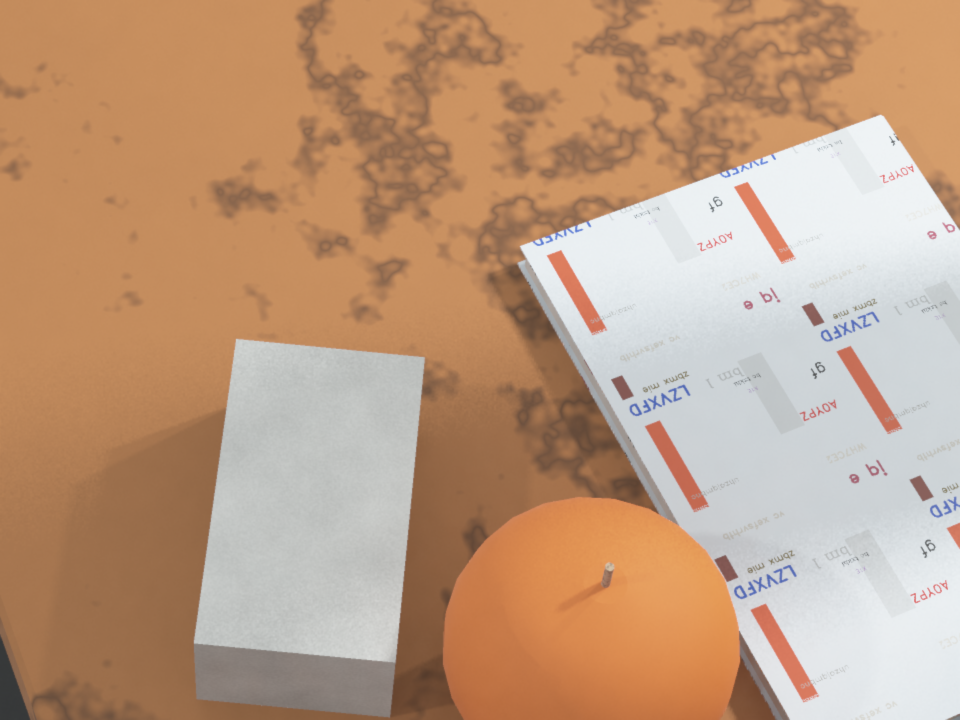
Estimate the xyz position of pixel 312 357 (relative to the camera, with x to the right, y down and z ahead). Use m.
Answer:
(-0.050, -0.001, 0.808)

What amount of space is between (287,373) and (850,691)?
0.190m

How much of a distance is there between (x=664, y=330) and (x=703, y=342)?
0.042 feet

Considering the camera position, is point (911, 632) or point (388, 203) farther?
point (388, 203)

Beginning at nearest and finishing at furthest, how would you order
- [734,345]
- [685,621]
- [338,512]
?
[685,621] < [338,512] < [734,345]

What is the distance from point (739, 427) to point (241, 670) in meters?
0.176

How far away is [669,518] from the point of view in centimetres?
82.9

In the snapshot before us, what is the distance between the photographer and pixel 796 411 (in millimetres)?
842

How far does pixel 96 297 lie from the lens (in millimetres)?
858

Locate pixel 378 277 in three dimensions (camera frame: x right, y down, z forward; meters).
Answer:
(-0.033, -0.026, 0.869)

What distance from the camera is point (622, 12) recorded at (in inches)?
36.71

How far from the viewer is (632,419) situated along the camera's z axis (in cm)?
83.6

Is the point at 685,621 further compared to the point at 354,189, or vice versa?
the point at 354,189

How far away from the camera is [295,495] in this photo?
0.783 metres

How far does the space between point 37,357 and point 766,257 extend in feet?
0.767

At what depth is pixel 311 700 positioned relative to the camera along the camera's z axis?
78.4cm

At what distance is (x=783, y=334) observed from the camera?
0.856 m
